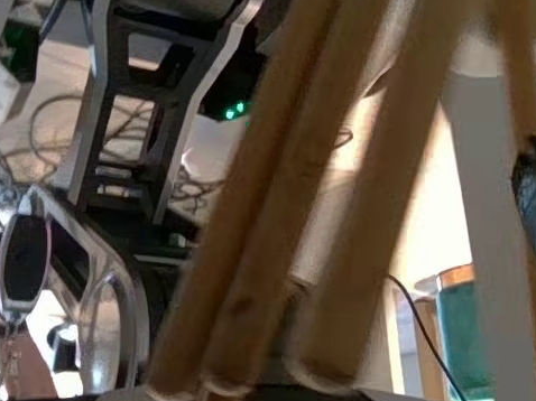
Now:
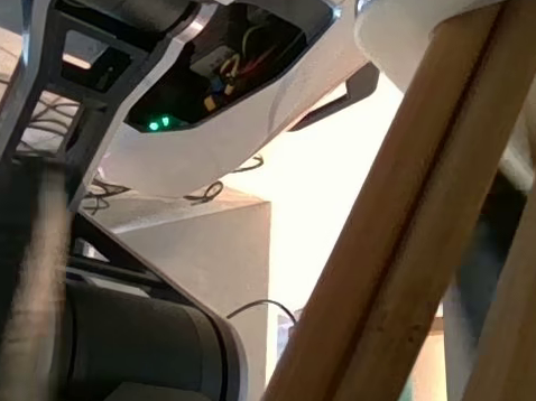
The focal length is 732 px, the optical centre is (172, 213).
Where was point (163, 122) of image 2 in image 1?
[238, 109]
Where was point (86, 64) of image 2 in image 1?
[154, 65]
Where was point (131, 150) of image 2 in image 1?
[215, 142]
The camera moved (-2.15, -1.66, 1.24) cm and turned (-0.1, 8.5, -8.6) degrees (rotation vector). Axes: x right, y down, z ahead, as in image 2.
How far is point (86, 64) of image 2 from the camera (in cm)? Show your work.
In image 1: (154, 65)
Lens distortion: small
Corrected for the turn = (154, 65) rotated by (0.1, -8.5, 8.6) degrees = (67, 53)
Parallax in x = 67 − 86 = -19 px
Pixels from centre = 67 − 172 = -105 px
Depth = (focal length × move right − pixels from centre × move ahead) / parallax = (732 × (-2.15) − (-105) × 1.24) / (-19) = (-1573.8 − (-130.2)) / (-19) = -1443.6 / (-19) = 76.0 cm
